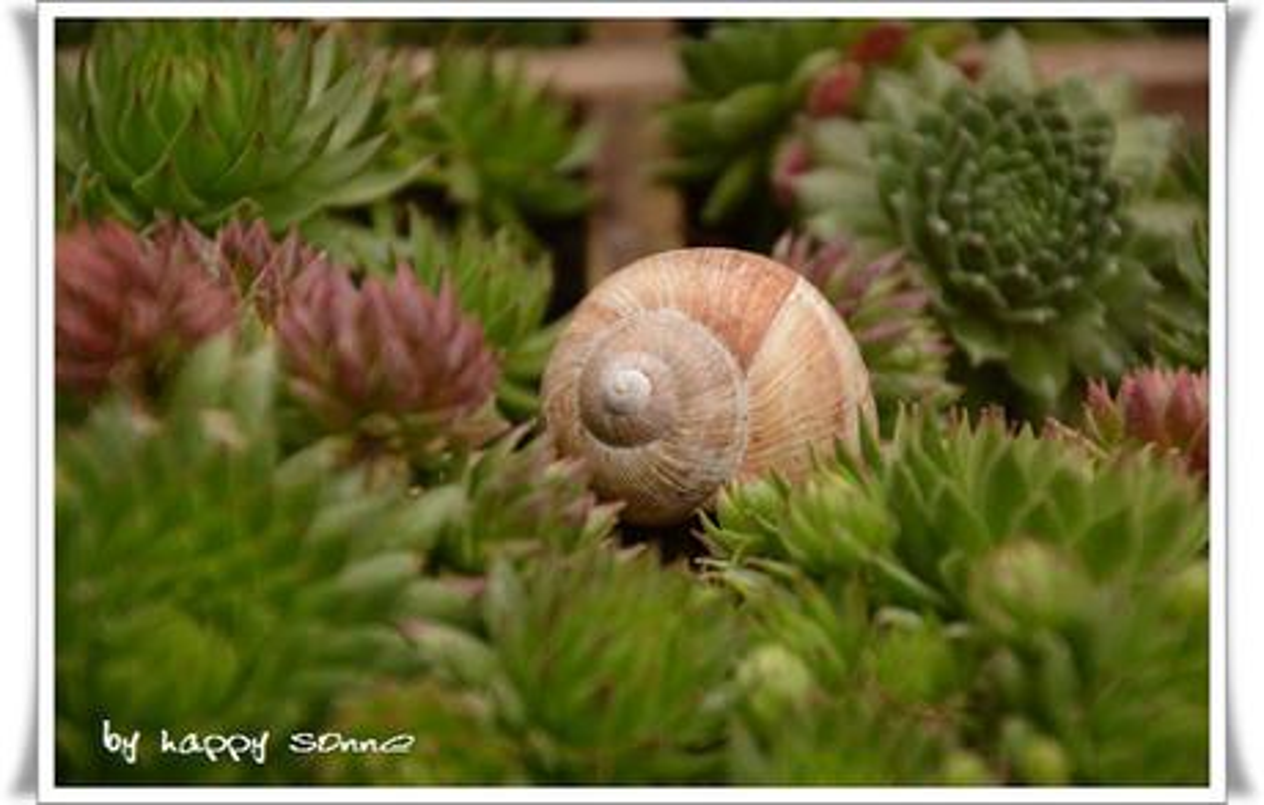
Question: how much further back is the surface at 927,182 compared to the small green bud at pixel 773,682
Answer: 11.9 cm

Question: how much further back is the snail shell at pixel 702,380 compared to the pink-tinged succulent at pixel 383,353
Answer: 5.6 cm

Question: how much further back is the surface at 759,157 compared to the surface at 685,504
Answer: 8.5 cm

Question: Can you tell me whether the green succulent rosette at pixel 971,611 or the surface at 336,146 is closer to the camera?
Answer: The green succulent rosette at pixel 971,611

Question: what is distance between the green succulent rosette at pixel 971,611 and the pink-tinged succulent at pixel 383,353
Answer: 6.8 cm

